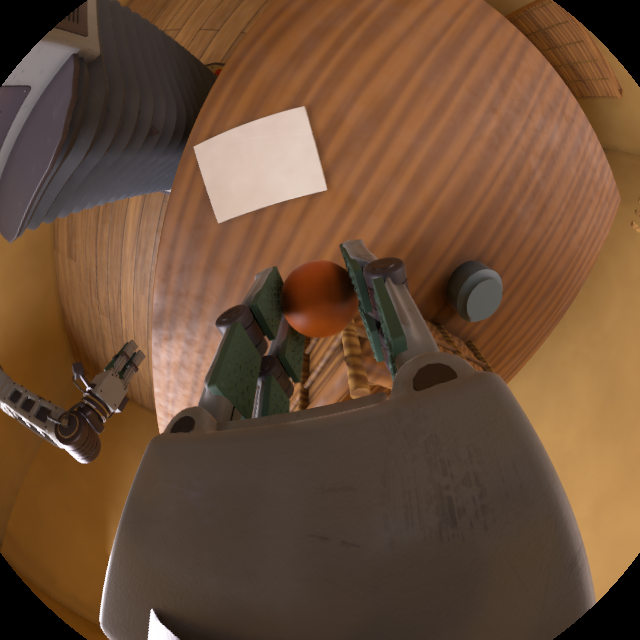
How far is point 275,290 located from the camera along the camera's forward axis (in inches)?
4.82

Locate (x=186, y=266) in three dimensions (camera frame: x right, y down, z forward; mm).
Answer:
(-241, -96, 376)

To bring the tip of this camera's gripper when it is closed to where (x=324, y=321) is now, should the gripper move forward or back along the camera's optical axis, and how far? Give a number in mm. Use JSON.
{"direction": "back", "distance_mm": 18}

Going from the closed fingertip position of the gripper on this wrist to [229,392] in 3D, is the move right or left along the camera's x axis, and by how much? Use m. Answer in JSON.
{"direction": "left", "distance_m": 0.027}

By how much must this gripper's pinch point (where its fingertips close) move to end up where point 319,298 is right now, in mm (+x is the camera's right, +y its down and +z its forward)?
(-1, -2, -22)

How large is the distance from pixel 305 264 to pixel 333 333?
38 millimetres

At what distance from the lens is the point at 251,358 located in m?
0.086

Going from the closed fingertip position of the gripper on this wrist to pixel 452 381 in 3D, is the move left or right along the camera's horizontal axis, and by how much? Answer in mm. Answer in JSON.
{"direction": "right", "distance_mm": 21}

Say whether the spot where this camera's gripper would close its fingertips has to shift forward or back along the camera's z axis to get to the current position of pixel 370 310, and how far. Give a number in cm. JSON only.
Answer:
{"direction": "back", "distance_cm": 3.0}

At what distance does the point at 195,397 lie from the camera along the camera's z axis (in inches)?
22.50

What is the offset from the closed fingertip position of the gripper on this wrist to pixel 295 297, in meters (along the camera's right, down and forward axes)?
(-0.012, -0.003, -0.018)

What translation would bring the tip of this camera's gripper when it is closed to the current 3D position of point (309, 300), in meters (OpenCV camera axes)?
(-0.006, -0.001, -0.021)

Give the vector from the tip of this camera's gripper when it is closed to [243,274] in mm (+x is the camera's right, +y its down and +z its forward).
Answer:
(-132, -71, 261)

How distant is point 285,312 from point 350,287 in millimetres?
35

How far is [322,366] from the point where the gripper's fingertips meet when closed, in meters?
0.166

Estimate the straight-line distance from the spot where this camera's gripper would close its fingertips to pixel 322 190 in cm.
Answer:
26.2

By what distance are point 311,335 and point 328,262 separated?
0.038 meters

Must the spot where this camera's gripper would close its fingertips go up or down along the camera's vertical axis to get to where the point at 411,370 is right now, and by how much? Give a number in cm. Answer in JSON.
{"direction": "down", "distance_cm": 1.7}

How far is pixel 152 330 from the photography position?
45.0cm

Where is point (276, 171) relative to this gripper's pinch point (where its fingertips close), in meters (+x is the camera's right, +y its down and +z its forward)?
(-0.065, -0.209, 0.169)
